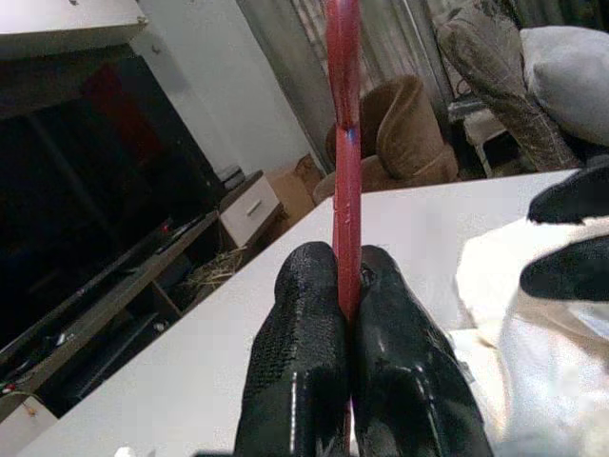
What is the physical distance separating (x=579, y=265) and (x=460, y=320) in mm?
150

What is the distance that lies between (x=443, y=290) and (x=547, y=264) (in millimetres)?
168

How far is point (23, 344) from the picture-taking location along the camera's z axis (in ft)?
3.791

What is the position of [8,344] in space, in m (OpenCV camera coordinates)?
(-0.891, 0.343, 1.136)

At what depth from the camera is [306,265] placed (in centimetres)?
7.8

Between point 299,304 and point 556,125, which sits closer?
point 299,304

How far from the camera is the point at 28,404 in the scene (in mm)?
1000

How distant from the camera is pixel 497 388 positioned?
0.681 feet

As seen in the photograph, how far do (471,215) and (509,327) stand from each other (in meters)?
0.218

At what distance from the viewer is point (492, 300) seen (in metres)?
0.268

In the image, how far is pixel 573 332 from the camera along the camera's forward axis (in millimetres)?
211

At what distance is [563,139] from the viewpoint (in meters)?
0.770

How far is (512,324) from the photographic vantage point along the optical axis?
232 mm

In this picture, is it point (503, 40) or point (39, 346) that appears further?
point (39, 346)

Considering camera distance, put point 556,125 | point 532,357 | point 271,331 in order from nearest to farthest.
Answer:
point 271,331 < point 532,357 < point 556,125

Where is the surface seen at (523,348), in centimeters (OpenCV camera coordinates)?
(12.2, 6.8, 21.7)

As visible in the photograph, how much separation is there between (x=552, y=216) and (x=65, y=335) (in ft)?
4.491

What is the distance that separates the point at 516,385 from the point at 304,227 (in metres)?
0.519

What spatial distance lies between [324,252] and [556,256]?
138 millimetres

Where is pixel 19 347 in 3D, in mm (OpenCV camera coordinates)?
(-864, 357, 1145)

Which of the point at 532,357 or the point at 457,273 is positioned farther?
the point at 457,273

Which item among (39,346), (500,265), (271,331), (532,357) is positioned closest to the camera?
(271,331)

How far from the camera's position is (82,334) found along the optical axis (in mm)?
1166
